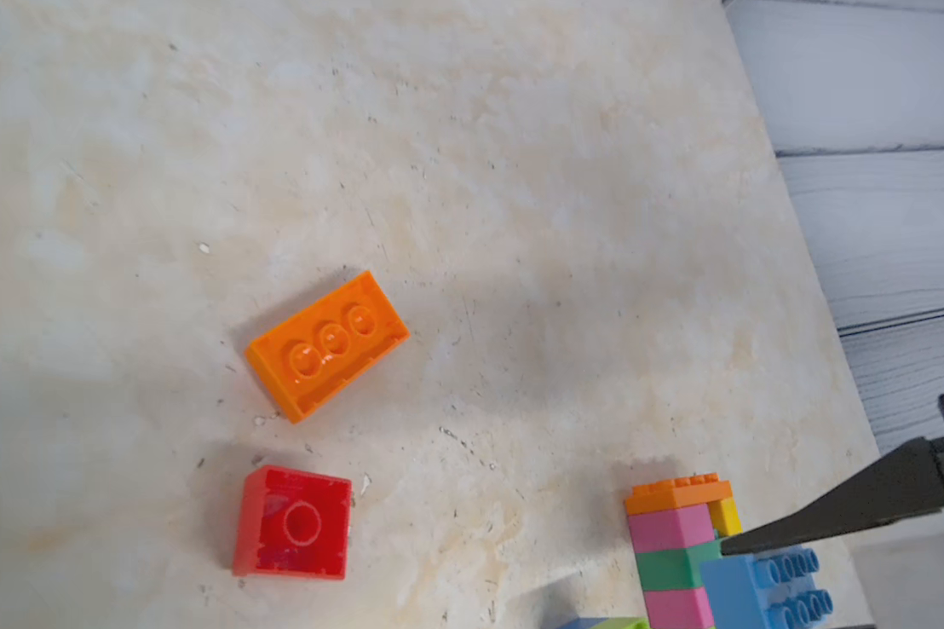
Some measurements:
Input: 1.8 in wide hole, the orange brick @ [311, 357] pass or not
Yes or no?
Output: Yes.
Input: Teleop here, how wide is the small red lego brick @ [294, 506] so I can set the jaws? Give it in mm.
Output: Roughly 34 mm.
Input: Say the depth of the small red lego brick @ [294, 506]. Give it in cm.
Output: Roughly 18 cm.
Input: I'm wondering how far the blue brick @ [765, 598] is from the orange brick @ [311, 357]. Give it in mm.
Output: Roughly 182 mm.
